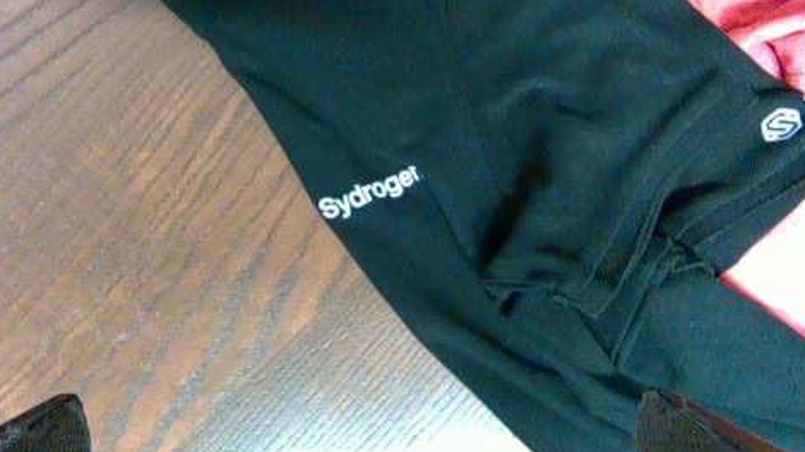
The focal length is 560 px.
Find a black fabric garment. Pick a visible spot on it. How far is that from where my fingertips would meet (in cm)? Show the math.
Where the fingertips would meet: at (355, 438), depth: about 9.5 cm
Black fabric garment: at (523, 118), depth: about 29.6 cm
Forward = object depth - fingertip depth = 29.6 - 9.5 = 20.1 cm
Right of the fingertips: about 8.9 cm
Down from the fingertips: about -9.6 cm
Distance = sqrt(forward^2 + right^2 + down^2) = sqrt(20.1^2 + 8.9^2 + (-9.6)^2) = 24.0 cm
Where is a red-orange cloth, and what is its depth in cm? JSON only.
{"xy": [804, 36], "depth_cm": 28.9}
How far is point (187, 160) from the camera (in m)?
0.31
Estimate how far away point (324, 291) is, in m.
0.31
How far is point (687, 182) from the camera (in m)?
0.30
